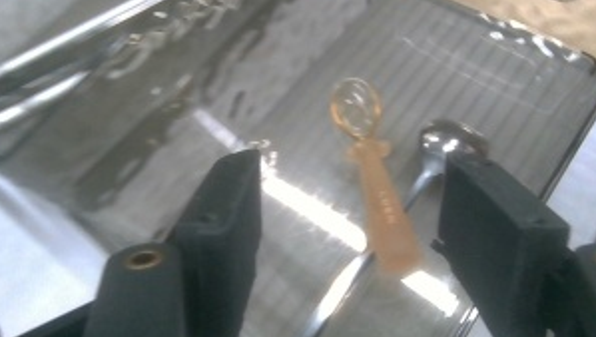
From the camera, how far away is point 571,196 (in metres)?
0.228

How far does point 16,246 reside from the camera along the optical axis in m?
0.256

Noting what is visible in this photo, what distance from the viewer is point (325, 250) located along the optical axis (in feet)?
0.756

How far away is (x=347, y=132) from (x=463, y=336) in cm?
14.2

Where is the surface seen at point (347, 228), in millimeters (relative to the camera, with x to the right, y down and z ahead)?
(27, 32, 234)

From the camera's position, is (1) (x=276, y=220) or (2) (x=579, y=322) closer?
(2) (x=579, y=322)

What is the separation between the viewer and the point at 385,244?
7.39 inches

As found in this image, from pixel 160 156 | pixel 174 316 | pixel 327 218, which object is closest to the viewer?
pixel 174 316

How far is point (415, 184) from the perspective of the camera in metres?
0.240

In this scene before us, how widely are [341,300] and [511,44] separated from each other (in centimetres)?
19.3

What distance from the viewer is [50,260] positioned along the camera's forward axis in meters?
0.249

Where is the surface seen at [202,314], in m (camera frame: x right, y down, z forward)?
(-0.016, 0.024, 0.074)

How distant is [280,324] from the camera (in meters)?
0.218

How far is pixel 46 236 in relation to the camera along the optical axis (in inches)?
10.08

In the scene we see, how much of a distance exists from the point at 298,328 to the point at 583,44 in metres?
0.236

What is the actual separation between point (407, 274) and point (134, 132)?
131 mm

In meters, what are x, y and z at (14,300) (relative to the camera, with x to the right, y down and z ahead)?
(-0.155, 0.072, 0.242)

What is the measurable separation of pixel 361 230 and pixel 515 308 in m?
0.161

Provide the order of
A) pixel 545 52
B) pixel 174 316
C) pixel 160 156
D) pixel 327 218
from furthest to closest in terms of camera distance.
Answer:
1. pixel 545 52
2. pixel 327 218
3. pixel 160 156
4. pixel 174 316

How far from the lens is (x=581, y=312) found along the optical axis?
0.199 feet

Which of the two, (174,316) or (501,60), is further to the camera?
(501,60)

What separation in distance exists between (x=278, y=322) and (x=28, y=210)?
16.7cm

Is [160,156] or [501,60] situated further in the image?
[501,60]
